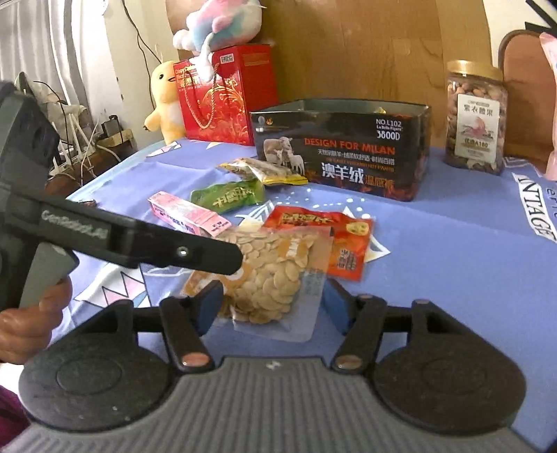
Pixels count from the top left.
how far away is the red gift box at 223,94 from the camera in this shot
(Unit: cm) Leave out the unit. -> 44.0
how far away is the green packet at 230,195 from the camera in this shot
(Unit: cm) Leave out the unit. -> 27.2
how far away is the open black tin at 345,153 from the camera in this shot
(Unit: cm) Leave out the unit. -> 24.7
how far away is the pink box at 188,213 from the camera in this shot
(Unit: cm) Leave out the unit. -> 23.6
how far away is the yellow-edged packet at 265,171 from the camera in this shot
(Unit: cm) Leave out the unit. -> 26.8
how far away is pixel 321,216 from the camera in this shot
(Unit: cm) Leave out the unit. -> 21.9
